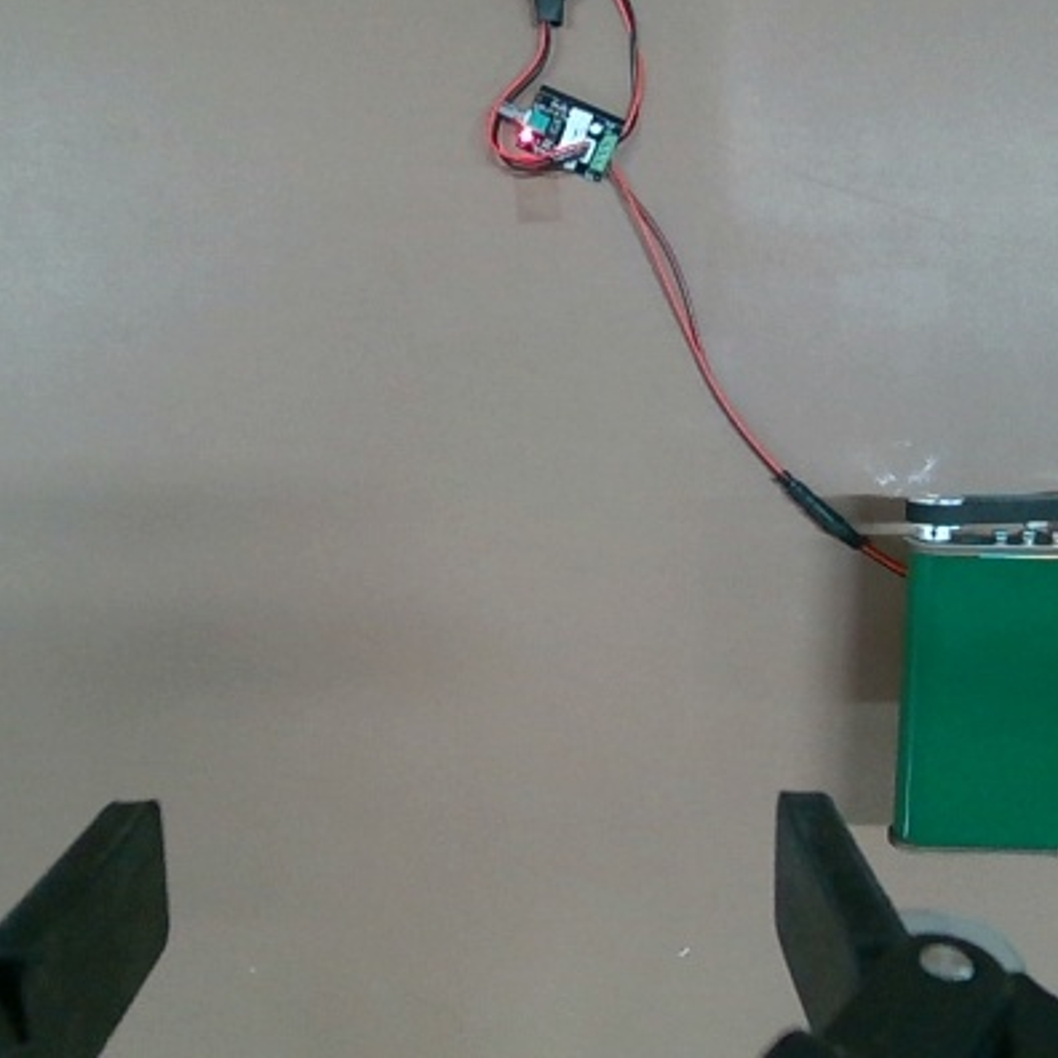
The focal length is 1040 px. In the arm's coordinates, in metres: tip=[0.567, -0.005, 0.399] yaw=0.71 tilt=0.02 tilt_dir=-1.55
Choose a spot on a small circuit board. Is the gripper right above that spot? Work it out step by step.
Small circuit board: at (567, 129)
Spot straight below the gripper: (533, 466)
Gap right in the image ≈ 0.023 m
Gap up in the image ≈ 0.179 m
Image right, in the arm's axes = (cos(yaw), sin(yaw)) = (cos(0.71), sin(0.71)) = (0.758, 0.652)
Image up, in the arm's axes = (-sin(yaw), cos(yaw)) = (-0.652, 0.758)
Move = gap right × image right + gap up × image up = 0.023 × (0.758, 0.652) + 0.179 × (-0.652, 0.758) = (-0.099, 0.151) m
New position = tip + move = (0.567, -0.005) + (-0.099, 0.151) = (0.468, 0.146) m
Length of the move = √((-0.099)² + 0.151²) = 0.181 m
Lined up (within 0.02 m)? 0.181 ≥ 0.02, so no
